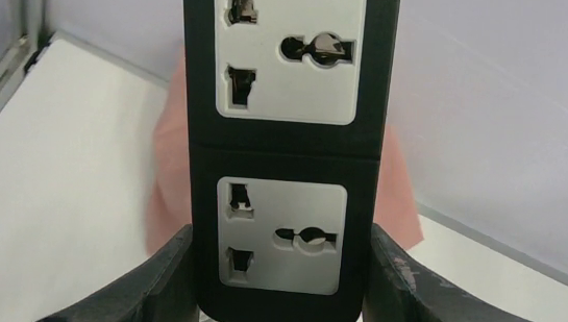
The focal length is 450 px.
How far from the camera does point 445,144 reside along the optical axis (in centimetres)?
55.2

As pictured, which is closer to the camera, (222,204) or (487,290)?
(222,204)

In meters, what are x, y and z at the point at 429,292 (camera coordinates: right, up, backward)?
(0.029, -0.026, -0.087)

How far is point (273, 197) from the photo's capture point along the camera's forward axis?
117 mm

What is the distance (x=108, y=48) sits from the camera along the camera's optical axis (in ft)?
1.714

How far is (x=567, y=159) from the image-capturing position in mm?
534

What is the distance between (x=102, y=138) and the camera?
1.556 feet

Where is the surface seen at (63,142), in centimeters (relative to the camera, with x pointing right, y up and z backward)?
(-22.2, 1.9, -45.3)

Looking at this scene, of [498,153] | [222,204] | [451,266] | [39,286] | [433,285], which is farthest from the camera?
[451,266]

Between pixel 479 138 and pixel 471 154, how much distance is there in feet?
0.112

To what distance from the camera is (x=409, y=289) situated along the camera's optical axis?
0.088 m

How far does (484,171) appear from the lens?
0.580 metres

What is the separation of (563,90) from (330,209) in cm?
44.0

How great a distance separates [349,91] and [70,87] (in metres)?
0.453

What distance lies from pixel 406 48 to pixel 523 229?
1.283 feet

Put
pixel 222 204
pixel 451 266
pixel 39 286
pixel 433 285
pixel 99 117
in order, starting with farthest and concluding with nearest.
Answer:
pixel 451 266 → pixel 99 117 → pixel 39 286 → pixel 222 204 → pixel 433 285

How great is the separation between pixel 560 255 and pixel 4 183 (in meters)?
0.777

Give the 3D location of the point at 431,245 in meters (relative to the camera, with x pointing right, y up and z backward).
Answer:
(0.209, -0.120, -0.631)

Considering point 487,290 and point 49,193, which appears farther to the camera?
point 487,290

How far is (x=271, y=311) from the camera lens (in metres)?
0.129

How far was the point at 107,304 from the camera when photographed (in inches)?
3.23

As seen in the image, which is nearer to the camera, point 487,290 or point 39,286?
point 39,286

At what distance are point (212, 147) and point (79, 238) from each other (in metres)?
0.362
